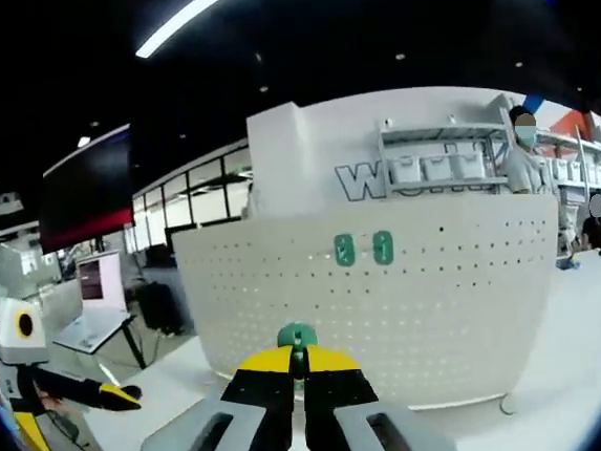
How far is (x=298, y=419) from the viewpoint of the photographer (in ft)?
0.981

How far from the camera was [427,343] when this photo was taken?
0.835 feet

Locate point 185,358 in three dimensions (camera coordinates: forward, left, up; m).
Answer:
(0.519, 0.352, -0.395)

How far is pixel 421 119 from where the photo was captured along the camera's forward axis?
2220 millimetres

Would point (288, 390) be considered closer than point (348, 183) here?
Yes

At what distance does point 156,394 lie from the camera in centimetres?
34.0

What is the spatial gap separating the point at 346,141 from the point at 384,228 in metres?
2.649

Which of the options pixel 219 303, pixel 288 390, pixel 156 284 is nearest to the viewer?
pixel 288 390

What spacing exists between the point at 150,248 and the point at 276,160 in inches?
79.51

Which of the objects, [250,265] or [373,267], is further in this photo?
[250,265]

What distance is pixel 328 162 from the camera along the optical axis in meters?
2.762

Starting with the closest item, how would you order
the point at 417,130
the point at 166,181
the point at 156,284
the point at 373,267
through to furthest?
1. the point at 373,267
2. the point at 417,130
3. the point at 156,284
4. the point at 166,181

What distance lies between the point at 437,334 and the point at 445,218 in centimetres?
16.5

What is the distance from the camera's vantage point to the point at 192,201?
14.339 feet

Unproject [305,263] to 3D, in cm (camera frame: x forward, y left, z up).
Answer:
(31.5, -0.8, -5.5)

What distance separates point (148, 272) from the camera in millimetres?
2350

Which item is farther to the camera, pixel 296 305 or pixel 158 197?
pixel 158 197

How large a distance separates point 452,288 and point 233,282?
352 millimetres

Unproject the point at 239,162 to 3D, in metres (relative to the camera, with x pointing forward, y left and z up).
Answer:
(3.800, 1.088, 1.157)

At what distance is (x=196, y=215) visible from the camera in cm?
435.2

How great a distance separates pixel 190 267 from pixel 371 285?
14.06 inches

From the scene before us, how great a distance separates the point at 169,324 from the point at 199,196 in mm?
2818

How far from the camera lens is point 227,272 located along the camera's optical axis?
377 millimetres
